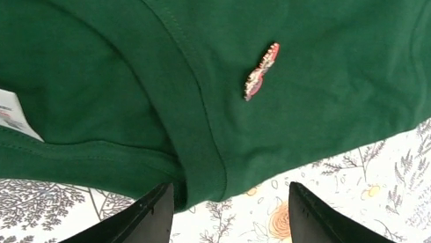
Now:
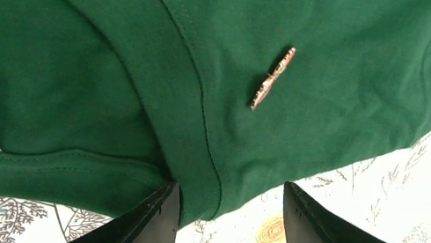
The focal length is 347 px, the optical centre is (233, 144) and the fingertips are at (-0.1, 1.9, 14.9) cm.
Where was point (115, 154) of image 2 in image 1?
[133, 144]
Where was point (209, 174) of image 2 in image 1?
[214, 159]
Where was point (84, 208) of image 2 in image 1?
[113, 193]
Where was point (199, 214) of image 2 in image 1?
[207, 194]
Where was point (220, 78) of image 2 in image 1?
[213, 74]
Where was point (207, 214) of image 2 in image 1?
[214, 195]
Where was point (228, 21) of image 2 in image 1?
[211, 25]
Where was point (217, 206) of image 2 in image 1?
[224, 188]
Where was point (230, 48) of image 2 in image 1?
[217, 48]
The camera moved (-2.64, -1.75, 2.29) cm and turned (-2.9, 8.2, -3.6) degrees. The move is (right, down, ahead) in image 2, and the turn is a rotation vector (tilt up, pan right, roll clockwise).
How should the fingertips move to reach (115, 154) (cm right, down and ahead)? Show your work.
Match in image 1: (133, 144)
Lens distortion: small
Without the rotation = (133, 144) rotated by (2.9, -8.2, 3.6) degrees = (77, 118)
Parallax in x = 77 − 115 = -38 px
Pixels from centre = 77 − 233 = -156 px
Depth = (focal length × move right − pixels from centre × move ahead) ÷ parallax = (347 × (-2.64) − (-156) × 2.29) ÷ (-38) = (-916.08 − (-357.24)) ÷ (-38) = -558.84 ÷ (-38) = 14.7 cm
Right of the camera = (x − centre x) × depth ÷ focal length = (115 − 233) × 14.7 ÷ 347 = -5.0 cm
Down from the camera = (y − centre y) × depth ÷ focal length = (154 − 144) × 14.7 ÷ 347 = 0.4 cm
From the fingertips = (right, down, depth) − fingertips = (-5.0, 0.4, 14.7) − (-0.1, 1.9, 14.9) = (-4.9, -1.5, -0.2) cm
Between the fingers? maybe
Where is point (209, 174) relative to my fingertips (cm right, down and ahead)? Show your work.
Match in image 1: (214, 159)
Lens distortion: small
Without the rotation = (214, 159) rotated by (2.9, -8.2, 3.6) degrees = (163, 139)
Parallax in x = 163 − 209 = -46 px
Pixels from centre = 163 − 233 = -70 px
Depth = (focal length × move right − pixels from centre × move ahead) ÷ parallax = (347 × (-2.64) − (-70) × 2.29) ÷ (-46) = (-916.08 − (-160.3)) ÷ (-46) = -755.78 ÷ (-46) = 16.4 cm
Right of the camera = (x − centre x) × depth ÷ focal length = (209 − 233) × 16.4 ÷ 347 = -1.1 cm
Down from the camera = (y − centre y) × depth ÷ focal length = (174 − 144) × 16.4 ÷ 347 = 1.4 cm
From the fingertips = (right, down, depth) − fingertips = (-1.1, 1.4, 16.4) − (-0.1, 1.9, 14.9) = (-1.0, -0.5, 1.5) cm
Between the fingers? maybe
